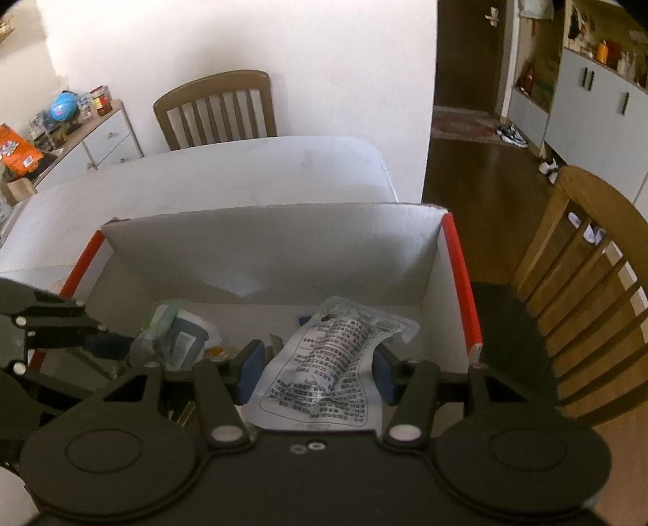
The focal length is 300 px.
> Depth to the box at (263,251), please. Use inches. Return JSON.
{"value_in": 8.8}
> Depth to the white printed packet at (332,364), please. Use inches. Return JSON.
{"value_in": 5.5}
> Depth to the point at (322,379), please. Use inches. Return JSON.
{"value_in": 5.3}
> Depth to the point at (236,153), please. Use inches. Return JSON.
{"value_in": 18.8}
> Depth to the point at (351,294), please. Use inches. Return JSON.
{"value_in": 10.0}
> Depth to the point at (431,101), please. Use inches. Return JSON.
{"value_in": 38.1}
